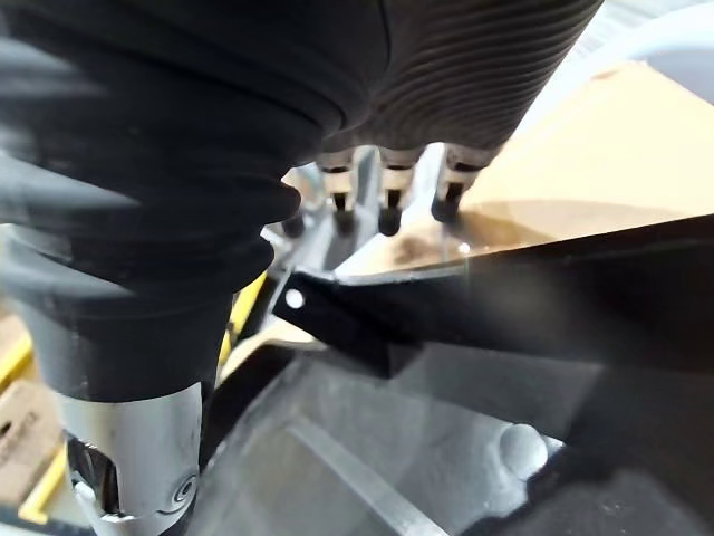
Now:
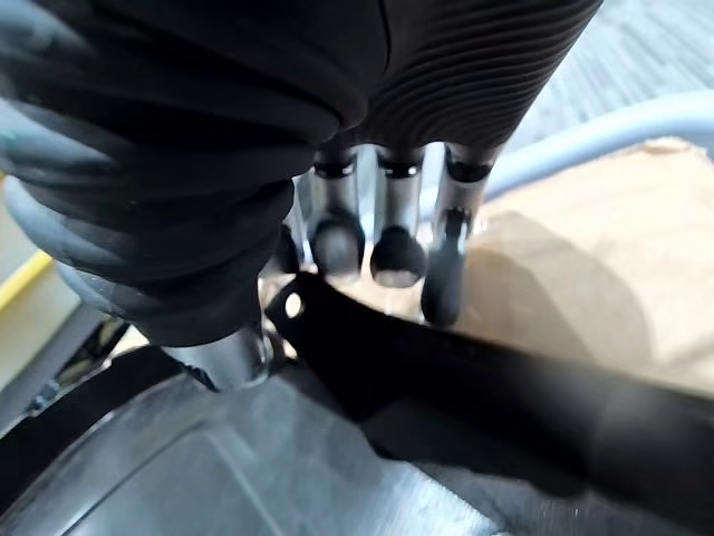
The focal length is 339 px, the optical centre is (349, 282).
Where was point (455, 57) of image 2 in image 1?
on the gripper
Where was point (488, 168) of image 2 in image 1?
on the gripper
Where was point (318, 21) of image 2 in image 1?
on the gripper
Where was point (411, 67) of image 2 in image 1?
on the gripper
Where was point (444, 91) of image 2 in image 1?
on the gripper
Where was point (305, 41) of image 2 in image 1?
on the gripper
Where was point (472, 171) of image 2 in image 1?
on the gripper
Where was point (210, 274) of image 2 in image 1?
on the gripper
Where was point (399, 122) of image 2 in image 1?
on the gripper
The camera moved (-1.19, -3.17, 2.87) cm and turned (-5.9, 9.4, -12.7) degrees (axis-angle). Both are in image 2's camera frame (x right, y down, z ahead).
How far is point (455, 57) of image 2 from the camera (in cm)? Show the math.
Match in image 1: it moves with the camera, so can't triangulate
Estimated depth ≈ 6.3 cm
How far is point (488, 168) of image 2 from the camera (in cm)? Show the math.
Match in image 1: it moves with the camera, so can't triangulate
Estimated depth ≈ 10.3 cm
